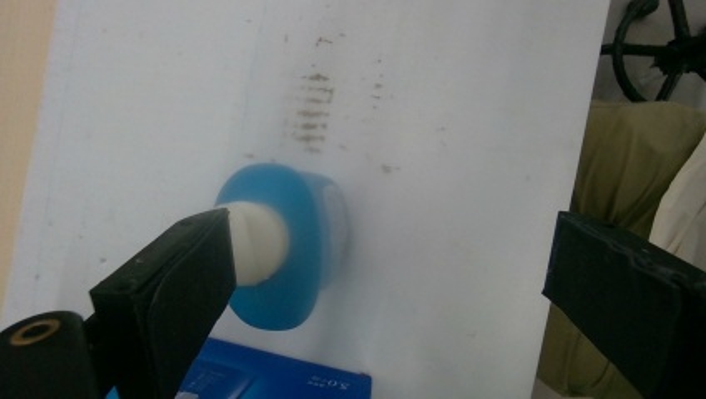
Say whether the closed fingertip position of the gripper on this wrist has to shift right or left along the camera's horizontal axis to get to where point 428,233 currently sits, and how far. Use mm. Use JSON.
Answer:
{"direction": "right", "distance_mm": 58}

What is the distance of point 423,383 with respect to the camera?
31.8 cm

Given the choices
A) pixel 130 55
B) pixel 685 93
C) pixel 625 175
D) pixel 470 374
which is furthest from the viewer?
pixel 685 93

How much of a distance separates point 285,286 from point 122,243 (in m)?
0.260

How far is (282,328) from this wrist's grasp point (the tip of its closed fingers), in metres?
0.097

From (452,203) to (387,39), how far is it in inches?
6.26

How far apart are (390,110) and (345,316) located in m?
0.190

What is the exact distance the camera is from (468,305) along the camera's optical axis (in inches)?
12.46

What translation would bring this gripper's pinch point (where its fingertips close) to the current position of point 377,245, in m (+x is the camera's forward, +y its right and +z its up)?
(0.210, 0.012, -0.035)

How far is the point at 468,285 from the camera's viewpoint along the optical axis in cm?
31.7

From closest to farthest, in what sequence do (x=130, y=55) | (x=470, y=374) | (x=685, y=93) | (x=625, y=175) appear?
1. (x=470, y=374)
2. (x=130, y=55)
3. (x=625, y=175)
4. (x=685, y=93)

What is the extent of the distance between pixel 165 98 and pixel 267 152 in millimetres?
111

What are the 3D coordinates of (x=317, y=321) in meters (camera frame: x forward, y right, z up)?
(0.325, -0.031, -0.111)

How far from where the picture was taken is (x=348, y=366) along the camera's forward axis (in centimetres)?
32.3

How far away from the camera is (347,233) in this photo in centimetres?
32.5

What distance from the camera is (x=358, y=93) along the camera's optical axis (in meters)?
0.325

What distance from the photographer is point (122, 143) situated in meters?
0.341

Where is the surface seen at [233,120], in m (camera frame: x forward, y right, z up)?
(0.333, -0.109, 0.073)

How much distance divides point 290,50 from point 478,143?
190mm

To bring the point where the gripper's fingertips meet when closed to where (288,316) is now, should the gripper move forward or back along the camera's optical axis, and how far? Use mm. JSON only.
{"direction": "forward", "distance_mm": 59}

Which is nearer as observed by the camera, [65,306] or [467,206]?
[467,206]

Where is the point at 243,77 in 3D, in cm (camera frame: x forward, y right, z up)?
(33.3, -10.0, 11.3)

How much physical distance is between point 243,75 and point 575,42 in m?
0.297

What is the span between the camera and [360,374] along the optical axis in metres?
0.320

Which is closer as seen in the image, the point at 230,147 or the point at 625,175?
the point at 230,147

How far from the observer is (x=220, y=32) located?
33.5 cm

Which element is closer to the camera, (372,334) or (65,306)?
(372,334)
